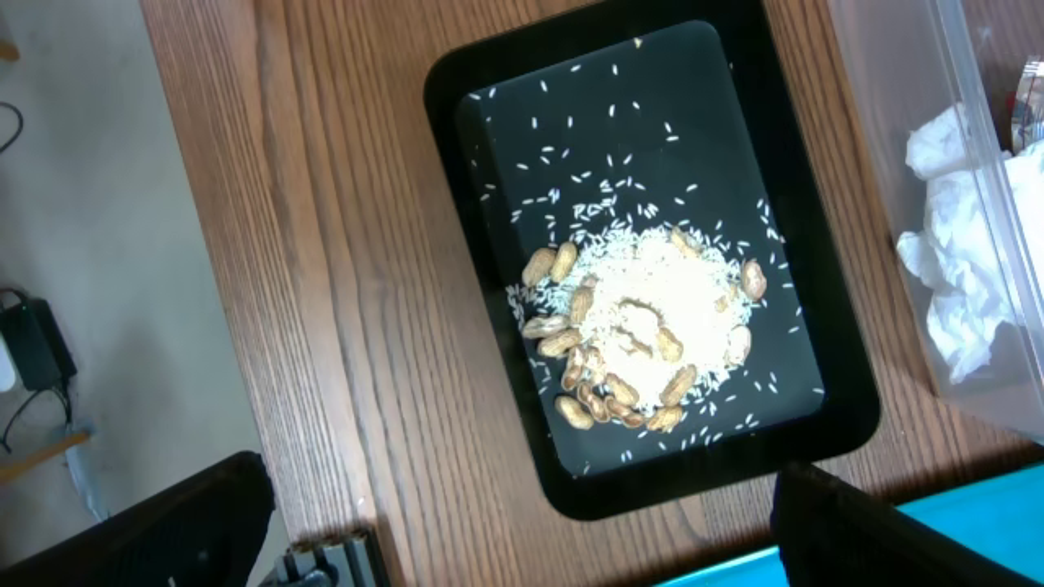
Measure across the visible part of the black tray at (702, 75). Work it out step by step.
Physical size ≈ 19.4 cm
Edges: (485, 298), (818, 199)
Size in the image = √((818 - 485)² + (298 - 199)²) = 347 px
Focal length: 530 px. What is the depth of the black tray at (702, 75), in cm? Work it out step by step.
Depth = focal length × physical size / size in the image = 530 × 19.4 / 347 = 29.6 cm
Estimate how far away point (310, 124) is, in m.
0.335
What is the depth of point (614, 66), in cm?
32.0
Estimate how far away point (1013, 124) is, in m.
0.276
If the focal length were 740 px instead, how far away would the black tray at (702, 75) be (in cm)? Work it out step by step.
Depth = focal length × physical size / size in the image = 740 × 19.4 / 347 = 41.4 cm
